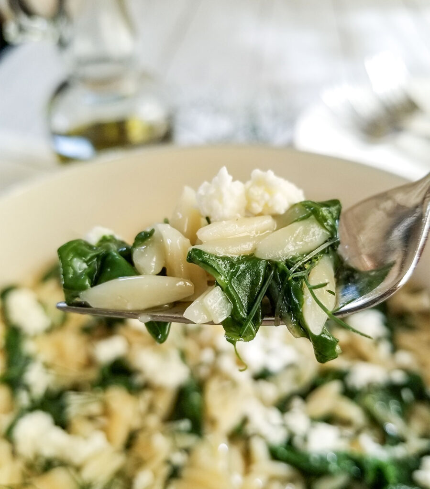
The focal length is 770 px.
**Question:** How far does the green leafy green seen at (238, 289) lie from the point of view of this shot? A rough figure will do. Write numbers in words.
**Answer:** fourteen centimetres

